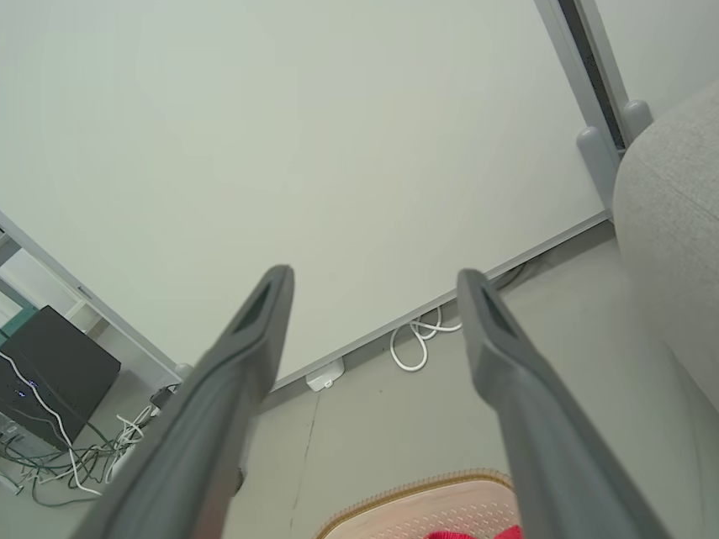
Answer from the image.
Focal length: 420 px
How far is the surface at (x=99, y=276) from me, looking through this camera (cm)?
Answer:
Somewhere near 85.5 cm.
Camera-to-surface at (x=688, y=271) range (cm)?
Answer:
30.1 cm or so.
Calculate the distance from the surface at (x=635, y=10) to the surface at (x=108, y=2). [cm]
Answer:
Close to 77.5 cm.
